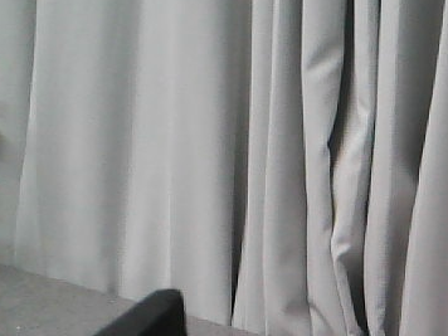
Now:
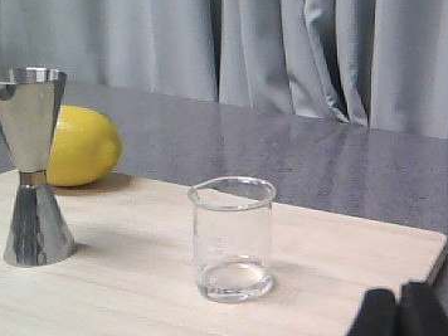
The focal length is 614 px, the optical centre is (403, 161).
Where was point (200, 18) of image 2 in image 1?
[221, 236]
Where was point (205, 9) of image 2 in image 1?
[227, 227]
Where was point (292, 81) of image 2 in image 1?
[313, 309]
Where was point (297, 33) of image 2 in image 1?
[322, 264]
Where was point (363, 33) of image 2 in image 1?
[393, 270]
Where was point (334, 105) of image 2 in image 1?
out of view
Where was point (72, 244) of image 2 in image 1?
out of view
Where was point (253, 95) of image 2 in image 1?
[269, 323]
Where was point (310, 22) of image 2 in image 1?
[337, 256]
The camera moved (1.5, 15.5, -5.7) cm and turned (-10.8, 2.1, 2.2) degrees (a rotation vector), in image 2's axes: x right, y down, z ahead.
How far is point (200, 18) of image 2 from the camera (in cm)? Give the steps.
Same point in image 1: (221, 236)
Lens distortion: small
With the camera's turn undone = (221, 236) rotated by (10.8, -2.1, -2.2) degrees = (198, 127)
Shift in y = 127 - 18 = 109 px
Pixels from centre = 127 - 161 = -34 px
Depth = (focal length * move down - pixels from centre * move ahead) / shift = (614 * 15.5 - (-34) * (-5.7)) / 109 = (9517 - 193.8) / 109 = 9323.2 / 109 = 85.5 cm
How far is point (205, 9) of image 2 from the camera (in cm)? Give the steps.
Same point in image 1: (227, 227)
Lens distortion: small
With the camera's turn undone = (227, 227) rotated by (10.8, -2.1, -2.2) degrees = (203, 118)
Shift in y = 118 - 9 = 109 px
Pixels from centre = 118 - 161 = -43 px
Depth = (focal length * move down - pixels from centre * move ahead) / shift = (614 * 15.5 - (-43) * (-5.7)) / 109 = (9517 - 245.1) / 109 = 9271.9 / 109 = 85.1 cm
